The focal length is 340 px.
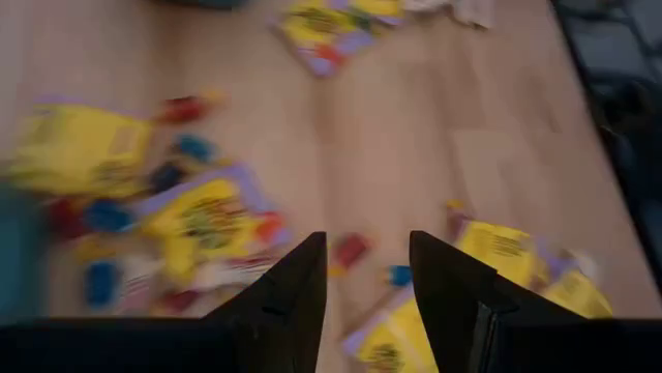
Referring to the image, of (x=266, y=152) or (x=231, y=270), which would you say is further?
(x=266, y=152)

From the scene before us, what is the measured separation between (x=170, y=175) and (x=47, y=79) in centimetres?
12.3

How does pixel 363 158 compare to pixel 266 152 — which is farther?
pixel 363 158

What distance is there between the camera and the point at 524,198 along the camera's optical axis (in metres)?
0.331

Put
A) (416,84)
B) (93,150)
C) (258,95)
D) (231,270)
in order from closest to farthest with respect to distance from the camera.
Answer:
(231,270) → (93,150) → (258,95) → (416,84)

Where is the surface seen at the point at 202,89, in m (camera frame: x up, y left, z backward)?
(0.084, 0.111, -0.282)

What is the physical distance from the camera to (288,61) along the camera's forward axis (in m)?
0.311

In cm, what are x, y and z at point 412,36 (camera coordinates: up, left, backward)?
(16.4, -8.5, -35.9)

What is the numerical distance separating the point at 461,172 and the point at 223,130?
0.726ft

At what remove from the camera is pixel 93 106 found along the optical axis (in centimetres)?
25.6

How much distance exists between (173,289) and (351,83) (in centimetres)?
23.1

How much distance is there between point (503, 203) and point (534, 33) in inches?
9.50

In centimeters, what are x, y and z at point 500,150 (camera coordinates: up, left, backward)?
(4.0, -17.1, -34.2)

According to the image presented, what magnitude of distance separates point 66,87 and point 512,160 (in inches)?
15.84

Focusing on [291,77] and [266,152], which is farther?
[291,77]

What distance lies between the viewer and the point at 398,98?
1.081 feet

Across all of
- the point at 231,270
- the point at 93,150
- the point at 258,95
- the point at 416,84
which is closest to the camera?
the point at 231,270

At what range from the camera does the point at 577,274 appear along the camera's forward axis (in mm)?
293

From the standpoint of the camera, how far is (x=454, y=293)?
0.073 m

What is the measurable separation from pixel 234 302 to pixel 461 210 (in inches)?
10.89

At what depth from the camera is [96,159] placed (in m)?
0.237

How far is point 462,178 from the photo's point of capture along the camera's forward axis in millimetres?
320

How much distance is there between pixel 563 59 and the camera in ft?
1.349
